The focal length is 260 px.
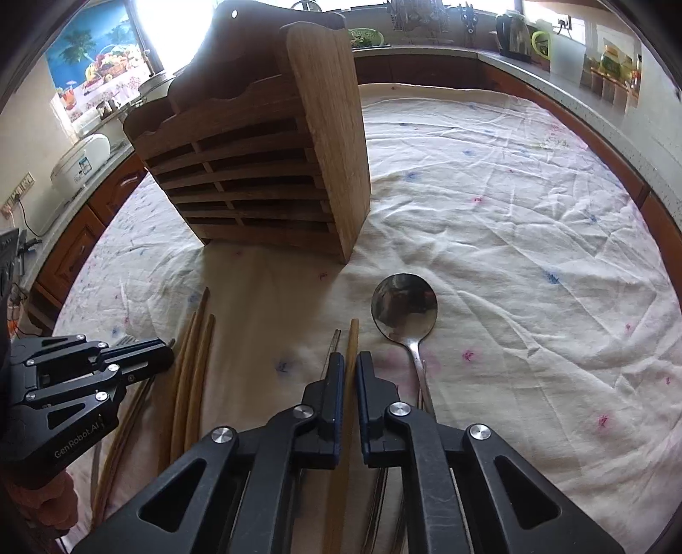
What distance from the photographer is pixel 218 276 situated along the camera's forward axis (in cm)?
18.0

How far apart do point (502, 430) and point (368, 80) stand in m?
1.174

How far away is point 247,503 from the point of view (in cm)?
4.0

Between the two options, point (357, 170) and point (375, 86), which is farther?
point (375, 86)

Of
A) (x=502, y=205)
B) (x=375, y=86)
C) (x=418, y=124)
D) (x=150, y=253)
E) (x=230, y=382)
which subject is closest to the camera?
(x=230, y=382)

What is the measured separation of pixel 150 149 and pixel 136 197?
366 mm

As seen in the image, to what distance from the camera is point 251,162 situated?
4.64 inches

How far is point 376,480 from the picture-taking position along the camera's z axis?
9.5 centimetres

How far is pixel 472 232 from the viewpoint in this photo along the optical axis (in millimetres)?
160

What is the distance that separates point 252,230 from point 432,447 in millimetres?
163

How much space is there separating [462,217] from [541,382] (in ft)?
0.396

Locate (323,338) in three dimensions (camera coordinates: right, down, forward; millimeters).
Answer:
(-12, 24, 139)

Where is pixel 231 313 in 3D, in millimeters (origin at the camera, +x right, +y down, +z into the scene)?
(-75, 13, 159)

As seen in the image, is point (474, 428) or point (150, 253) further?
point (150, 253)

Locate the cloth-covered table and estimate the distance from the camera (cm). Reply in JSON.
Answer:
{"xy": [512, 213], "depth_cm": 16.3}

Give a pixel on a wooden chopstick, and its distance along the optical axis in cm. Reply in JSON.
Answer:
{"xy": [353, 333], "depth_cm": 13.6}

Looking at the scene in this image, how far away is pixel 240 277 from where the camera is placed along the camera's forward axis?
17.5 centimetres

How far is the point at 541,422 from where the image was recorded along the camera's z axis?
3.52 inches

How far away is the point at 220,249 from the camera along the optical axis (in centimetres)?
19.7

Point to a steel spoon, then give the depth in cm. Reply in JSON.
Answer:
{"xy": [405, 307], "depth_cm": 13.1}
